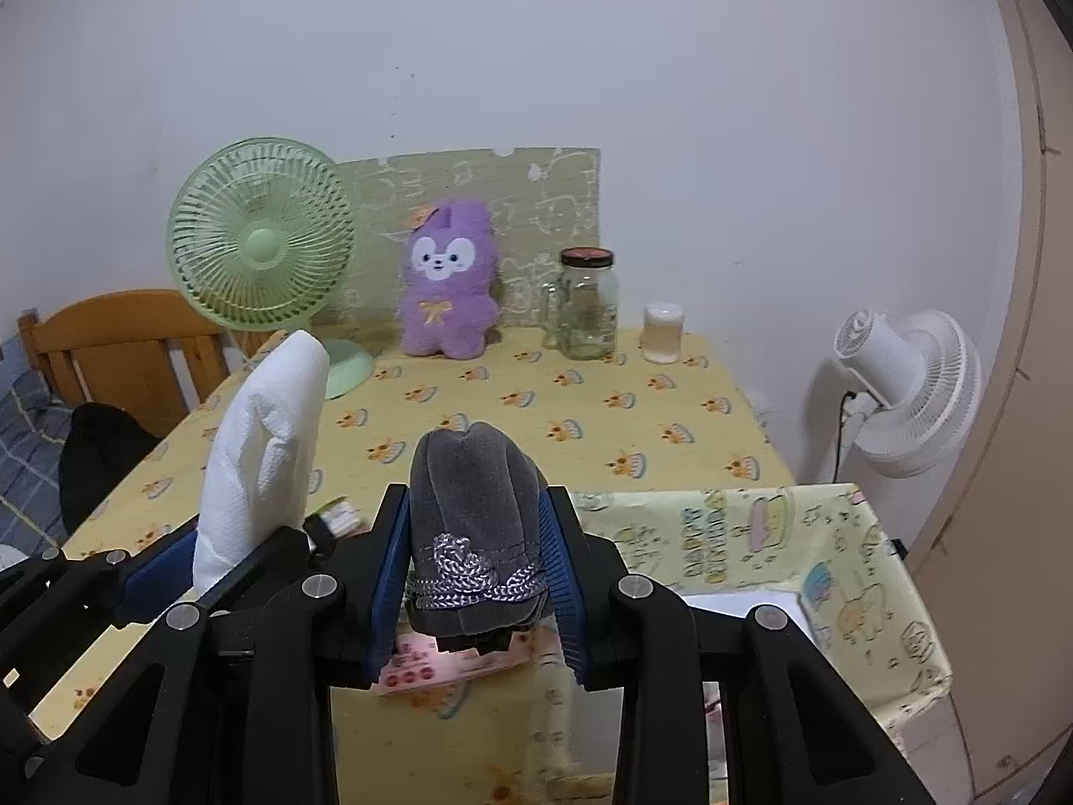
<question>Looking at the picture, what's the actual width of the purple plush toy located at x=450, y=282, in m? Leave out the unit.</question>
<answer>0.131</answer>
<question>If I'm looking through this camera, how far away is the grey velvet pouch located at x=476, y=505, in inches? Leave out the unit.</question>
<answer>4.2</answer>
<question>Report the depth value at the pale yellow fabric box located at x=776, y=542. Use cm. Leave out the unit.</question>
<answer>22.7</answer>
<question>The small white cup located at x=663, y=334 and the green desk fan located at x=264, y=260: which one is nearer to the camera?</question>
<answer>green desk fan</answer>
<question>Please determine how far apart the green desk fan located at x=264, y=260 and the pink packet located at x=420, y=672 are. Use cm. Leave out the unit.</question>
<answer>40.4</answer>
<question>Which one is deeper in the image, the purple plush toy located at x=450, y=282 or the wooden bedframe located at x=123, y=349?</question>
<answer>wooden bedframe</answer>
